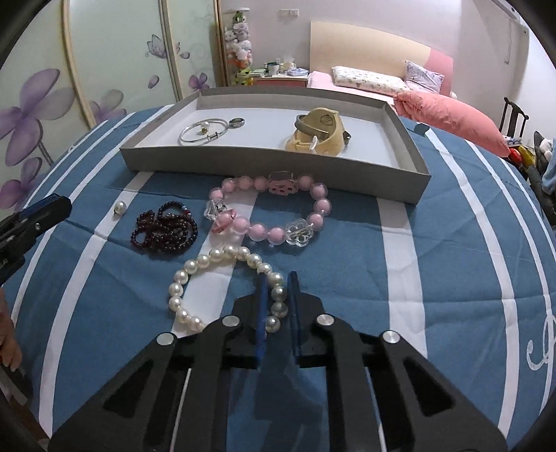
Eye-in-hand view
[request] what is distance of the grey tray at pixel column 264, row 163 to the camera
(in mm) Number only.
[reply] 174
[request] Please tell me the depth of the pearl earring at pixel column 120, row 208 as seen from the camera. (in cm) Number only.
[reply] 16.8
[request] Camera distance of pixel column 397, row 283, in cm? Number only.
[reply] 12.6
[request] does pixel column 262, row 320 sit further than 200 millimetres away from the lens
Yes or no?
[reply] No.
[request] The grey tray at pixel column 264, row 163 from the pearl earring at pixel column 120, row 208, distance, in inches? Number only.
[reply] 5.8
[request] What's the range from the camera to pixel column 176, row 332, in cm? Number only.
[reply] 10.9
